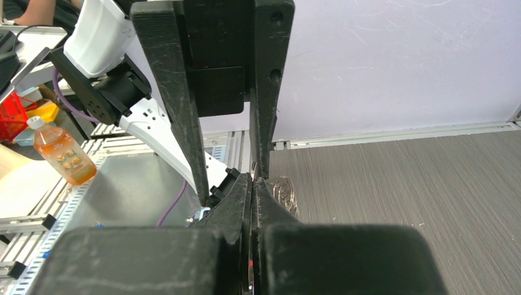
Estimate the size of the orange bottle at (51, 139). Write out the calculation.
Physical size ≈ 20.0 cm
Edge pixels: (31, 117), (87, 180)
Apparent size = √((87 − 31)² + (180 − 117)²) = 84 px
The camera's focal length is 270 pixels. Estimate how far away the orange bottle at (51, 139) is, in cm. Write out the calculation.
Depth = focal length × physical size ÷ apparent size = 270 × 20.0 ÷ 84 = 64.3 cm
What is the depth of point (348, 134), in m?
0.779
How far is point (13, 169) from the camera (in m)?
1.408
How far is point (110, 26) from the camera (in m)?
0.294
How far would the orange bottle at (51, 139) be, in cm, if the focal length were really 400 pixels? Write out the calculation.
Depth = focal length × physical size ÷ apparent size = 400 × 20.0 ÷ 84 = 95.2 cm
